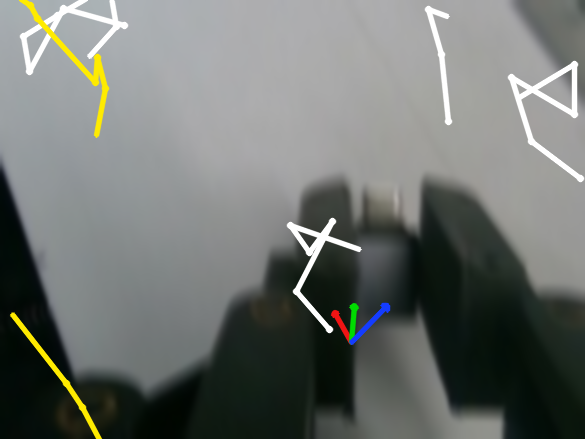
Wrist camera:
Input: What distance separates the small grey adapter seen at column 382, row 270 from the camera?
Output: I'd say 92 mm.
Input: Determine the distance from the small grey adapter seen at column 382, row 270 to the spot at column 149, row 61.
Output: Approximately 101 mm.
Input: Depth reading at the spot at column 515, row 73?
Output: That's 139 mm.
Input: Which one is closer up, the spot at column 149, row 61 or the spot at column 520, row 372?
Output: the spot at column 520, row 372
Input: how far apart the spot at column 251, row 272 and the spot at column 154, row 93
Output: Approximately 59 mm.
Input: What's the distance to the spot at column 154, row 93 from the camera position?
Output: Close to 152 mm.
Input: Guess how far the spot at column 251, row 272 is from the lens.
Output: 138 mm from the camera.
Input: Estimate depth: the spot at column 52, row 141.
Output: About 154 mm from the camera.
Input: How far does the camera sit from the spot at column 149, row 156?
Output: Depth: 149 mm.
